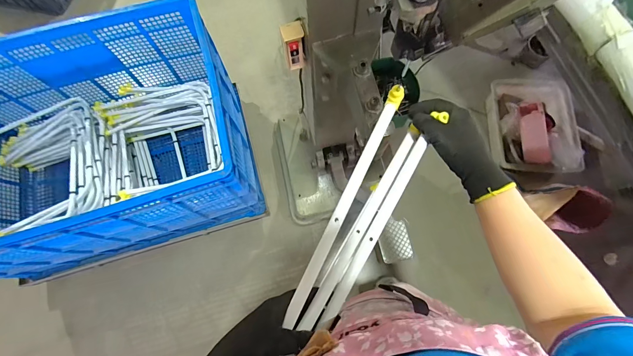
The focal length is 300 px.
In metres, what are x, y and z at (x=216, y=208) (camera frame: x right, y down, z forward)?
(-0.369, 0.113, 1.109)

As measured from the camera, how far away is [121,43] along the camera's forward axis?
1.122 m

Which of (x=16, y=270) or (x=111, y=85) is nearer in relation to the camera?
(x=16, y=270)

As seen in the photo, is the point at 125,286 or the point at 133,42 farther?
the point at 125,286

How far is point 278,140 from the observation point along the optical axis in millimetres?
1505

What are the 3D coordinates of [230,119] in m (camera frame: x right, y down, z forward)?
(-0.283, -0.193, 0.998)

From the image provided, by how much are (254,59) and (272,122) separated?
430mm

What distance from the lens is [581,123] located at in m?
1.466

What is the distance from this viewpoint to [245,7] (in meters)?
1.717

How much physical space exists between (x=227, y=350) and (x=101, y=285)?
47.27 inches

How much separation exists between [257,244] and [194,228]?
0.276 m

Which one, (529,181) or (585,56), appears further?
(529,181)

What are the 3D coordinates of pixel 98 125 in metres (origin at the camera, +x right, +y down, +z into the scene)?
(-0.862, -0.208, 1.193)

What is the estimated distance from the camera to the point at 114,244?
112.8cm

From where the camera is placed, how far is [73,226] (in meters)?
0.858

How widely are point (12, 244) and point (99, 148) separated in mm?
443

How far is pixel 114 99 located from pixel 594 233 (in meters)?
2.324

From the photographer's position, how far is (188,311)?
1321mm

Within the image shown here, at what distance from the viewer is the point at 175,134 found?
136.2 cm

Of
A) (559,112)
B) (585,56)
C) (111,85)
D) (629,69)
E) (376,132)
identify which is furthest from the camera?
(559,112)

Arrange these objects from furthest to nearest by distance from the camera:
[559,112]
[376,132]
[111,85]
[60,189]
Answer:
[559,112] → [60,189] → [111,85] → [376,132]

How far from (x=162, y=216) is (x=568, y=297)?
102.0cm

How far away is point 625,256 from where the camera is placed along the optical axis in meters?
1.395
